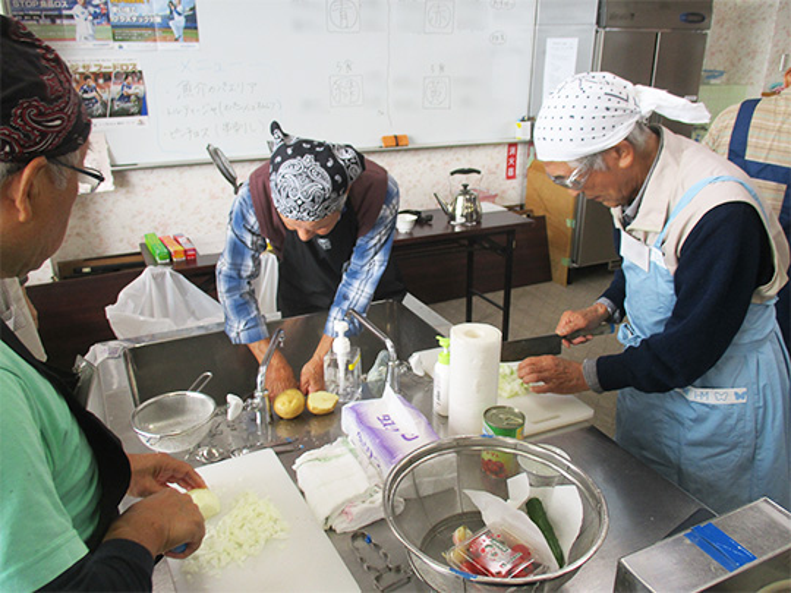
is the kitchen knife at (x=545, y=344) thinner than 2 cm across
no
How long is the stainless steel mixing bowl at (x=451, y=507), measured along its longest visible side?
That's around 32 cm.
How far does the kitchen knife at (x=545, y=344) lie from the point of view of this shot?
Depth: 155 cm.
Check the length of the paper towel roll.
About 18 cm.
Which is closer to where the photo was taken from, the stainless steel mixing bowl at (x=451, y=507) or the plastic bag at (x=160, y=305)?
I'd say the stainless steel mixing bowl.
